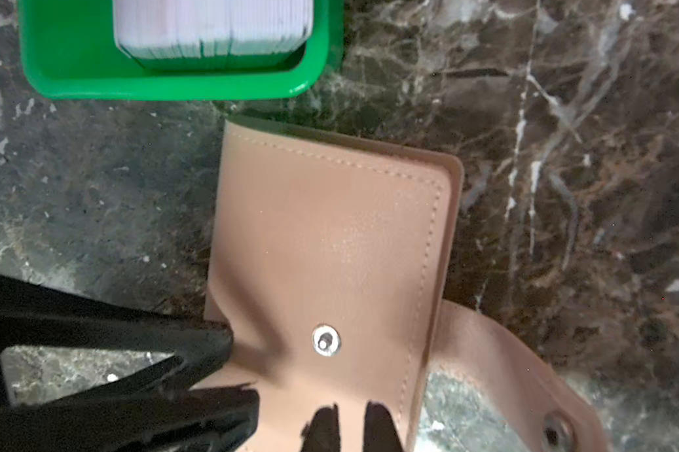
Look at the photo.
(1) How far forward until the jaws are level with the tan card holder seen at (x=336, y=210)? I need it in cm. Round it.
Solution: 4
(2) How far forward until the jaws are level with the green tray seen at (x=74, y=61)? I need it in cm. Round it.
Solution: 7
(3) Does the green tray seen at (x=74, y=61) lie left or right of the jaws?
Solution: left
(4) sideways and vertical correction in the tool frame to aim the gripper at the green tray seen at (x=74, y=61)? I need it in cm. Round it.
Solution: left by 8 and up by 6
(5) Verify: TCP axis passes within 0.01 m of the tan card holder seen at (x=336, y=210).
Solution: Nope.
